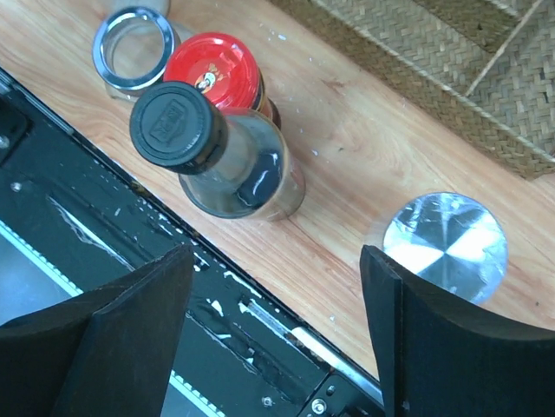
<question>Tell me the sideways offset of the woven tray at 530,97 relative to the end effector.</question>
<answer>23.4 centimeters to the right</answer>
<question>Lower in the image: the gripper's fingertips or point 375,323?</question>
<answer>Point 375,323</answer>
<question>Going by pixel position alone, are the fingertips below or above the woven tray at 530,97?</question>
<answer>Below</answer>
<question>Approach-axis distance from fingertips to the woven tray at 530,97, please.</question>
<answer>About 22.7 centimeters</answer>
